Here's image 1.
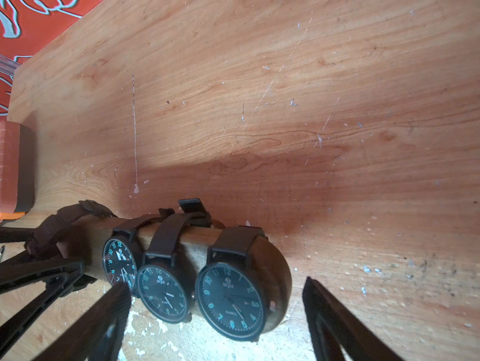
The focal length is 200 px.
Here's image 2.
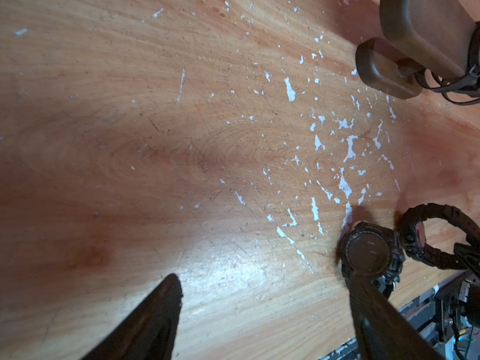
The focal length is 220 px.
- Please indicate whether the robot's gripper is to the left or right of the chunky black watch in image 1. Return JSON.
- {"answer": "right"}
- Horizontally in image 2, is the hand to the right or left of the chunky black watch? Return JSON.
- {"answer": "left"}
